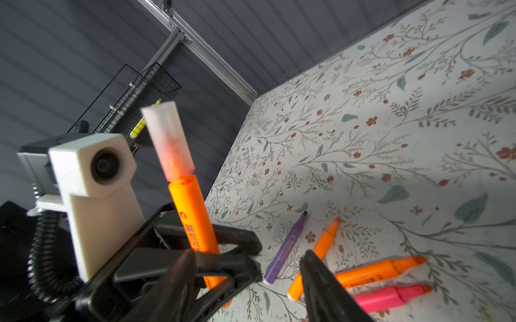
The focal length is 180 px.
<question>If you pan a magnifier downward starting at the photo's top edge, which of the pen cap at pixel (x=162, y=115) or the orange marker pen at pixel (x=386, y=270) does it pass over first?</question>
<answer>The pen cap.</answer>
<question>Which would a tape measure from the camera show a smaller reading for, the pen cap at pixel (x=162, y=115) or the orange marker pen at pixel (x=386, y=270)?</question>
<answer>The pen cap.</answer>
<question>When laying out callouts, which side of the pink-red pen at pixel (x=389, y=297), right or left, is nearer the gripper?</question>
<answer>Left.</answer>
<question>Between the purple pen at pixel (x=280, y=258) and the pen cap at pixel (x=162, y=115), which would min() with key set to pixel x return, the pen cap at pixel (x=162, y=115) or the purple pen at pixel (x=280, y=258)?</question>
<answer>The pen cap.</answer>
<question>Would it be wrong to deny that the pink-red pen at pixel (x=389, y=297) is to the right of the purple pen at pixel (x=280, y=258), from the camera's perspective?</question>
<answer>Yes.</answer>
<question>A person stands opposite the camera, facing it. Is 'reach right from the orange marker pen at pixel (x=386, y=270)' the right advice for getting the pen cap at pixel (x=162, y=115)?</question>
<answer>Yes.</answer>
